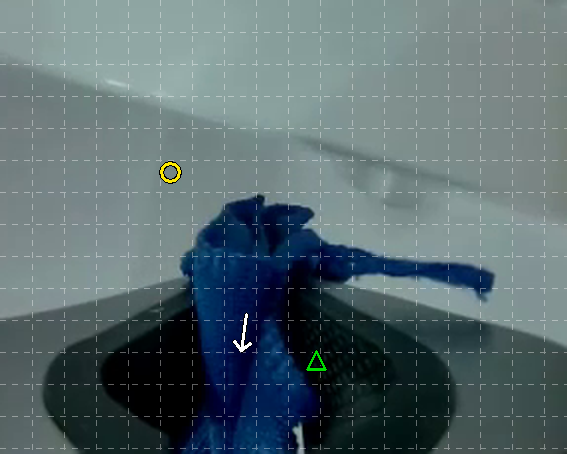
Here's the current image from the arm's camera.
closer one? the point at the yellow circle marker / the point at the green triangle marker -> the point at the green triangle marker
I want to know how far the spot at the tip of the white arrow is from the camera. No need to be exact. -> 4 inches
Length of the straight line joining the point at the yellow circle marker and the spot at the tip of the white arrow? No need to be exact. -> 7 inches
